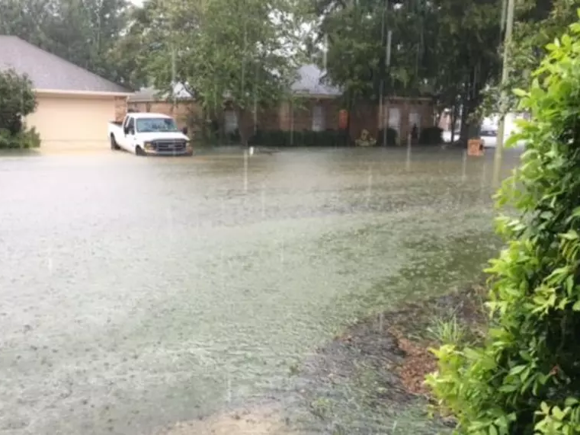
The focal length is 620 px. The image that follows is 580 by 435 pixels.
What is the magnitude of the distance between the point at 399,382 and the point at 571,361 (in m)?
2.18

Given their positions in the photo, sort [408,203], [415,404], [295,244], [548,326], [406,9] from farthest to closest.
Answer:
[406,9] → [408,203] → [295,244] → [415,404] → [548,326]

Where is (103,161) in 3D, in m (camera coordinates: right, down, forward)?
(-6.15, -1.83, 20.48)

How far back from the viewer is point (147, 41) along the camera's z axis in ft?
99.4

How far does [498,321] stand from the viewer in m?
2.49

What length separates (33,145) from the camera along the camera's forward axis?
86.3 ft

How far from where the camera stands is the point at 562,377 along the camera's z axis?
6.89ft

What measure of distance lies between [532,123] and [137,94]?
37175mm

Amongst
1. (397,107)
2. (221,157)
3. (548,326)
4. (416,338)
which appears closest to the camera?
(548,326)

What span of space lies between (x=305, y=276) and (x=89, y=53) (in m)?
47.4

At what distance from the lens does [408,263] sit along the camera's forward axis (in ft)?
24.1

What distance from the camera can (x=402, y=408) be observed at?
12.3 ft

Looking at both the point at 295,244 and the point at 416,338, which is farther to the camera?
the point at 295,244

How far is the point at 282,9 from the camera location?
89.4ft

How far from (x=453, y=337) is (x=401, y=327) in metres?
0.65

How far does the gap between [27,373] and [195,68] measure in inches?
934

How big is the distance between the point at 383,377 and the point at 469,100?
96.9ft

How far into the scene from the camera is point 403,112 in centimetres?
3520

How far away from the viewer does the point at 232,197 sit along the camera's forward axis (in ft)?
41.5

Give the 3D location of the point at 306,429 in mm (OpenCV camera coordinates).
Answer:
(94, 1191, 3507)

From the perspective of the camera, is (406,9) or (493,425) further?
(406,9)

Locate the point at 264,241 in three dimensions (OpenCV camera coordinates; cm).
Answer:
(-34, 32, 853)

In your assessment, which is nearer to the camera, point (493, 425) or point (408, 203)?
point (493, 425)
